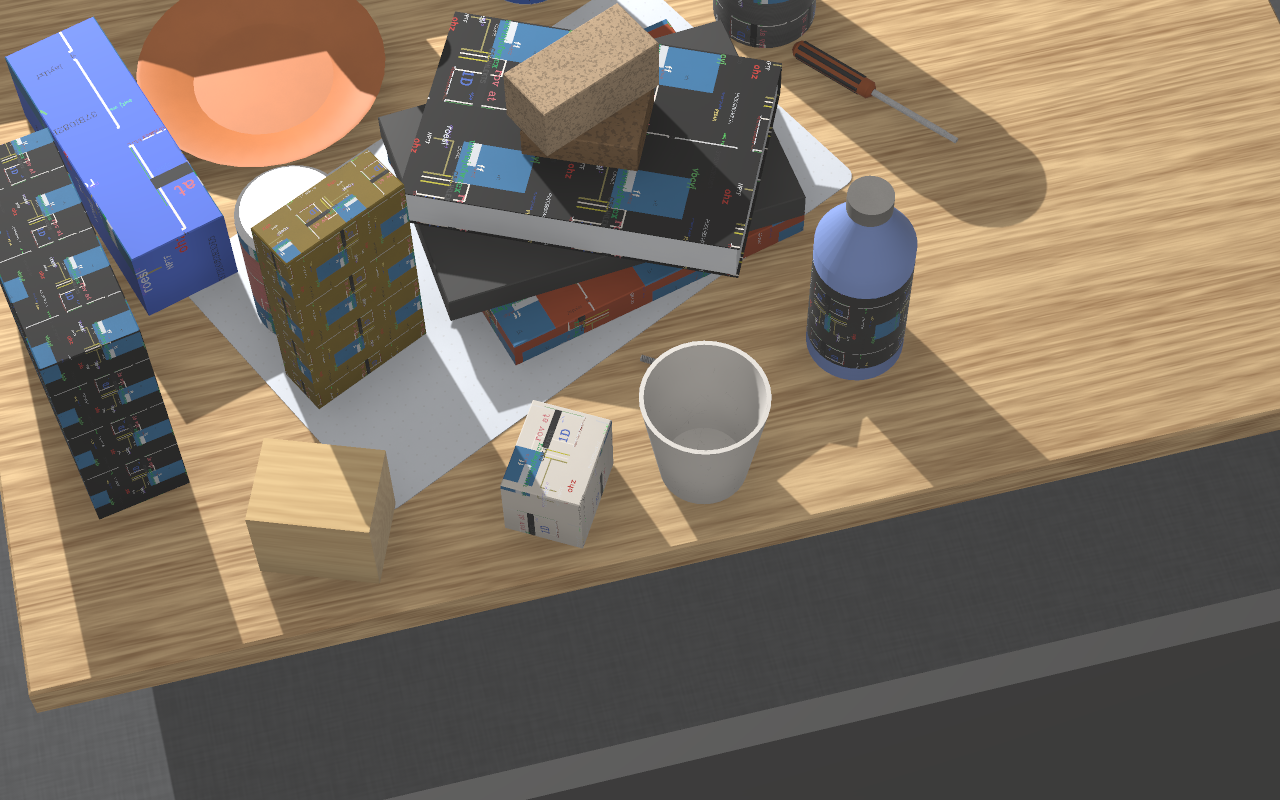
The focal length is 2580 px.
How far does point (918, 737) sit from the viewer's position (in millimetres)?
1536

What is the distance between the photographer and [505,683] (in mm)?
2376

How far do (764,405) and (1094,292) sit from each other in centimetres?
28.1

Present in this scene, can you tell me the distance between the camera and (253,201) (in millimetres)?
1676

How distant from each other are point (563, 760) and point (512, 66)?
52.4cm

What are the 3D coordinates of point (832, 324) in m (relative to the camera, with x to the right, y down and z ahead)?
(0.126, -0.049, 1.683)

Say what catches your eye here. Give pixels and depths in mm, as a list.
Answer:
- box (81,332): 1535 mm
- cup (704,416): 1699 mm

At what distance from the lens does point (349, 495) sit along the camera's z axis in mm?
1609

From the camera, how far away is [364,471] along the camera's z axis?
1.62 m

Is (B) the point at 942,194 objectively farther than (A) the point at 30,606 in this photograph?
Yes

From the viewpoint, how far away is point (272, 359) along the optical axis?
1.74 metres

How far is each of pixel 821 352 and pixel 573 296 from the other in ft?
0.56

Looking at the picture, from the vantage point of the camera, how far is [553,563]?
65.45 inches

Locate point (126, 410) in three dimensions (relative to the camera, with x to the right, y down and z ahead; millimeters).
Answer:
(-318, 7, 1595)

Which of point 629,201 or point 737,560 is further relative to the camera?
point 737,560

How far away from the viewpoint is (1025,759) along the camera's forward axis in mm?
1611

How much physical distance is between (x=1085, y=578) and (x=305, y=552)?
3.340 ft
